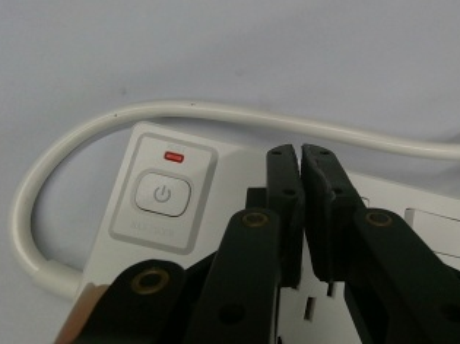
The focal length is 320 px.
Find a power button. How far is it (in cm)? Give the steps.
Position in the image: (162, 191)
Edge pixels: (138, 188), (187, 201)
Apparent size = √((187 - 138)² + (201 - 188)²) = 51 px
Actual size ≈ 1.8 cm
Depth = focal length · actual size / apparent size = 320 · 1.8 / 51 = 11.3 cm
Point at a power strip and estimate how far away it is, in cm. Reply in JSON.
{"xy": [186, 175], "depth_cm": 11.2}
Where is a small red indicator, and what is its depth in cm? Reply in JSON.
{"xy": [171, 156], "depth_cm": 11.2}
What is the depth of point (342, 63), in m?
0.152
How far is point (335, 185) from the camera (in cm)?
8.0
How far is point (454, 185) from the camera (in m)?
0.146
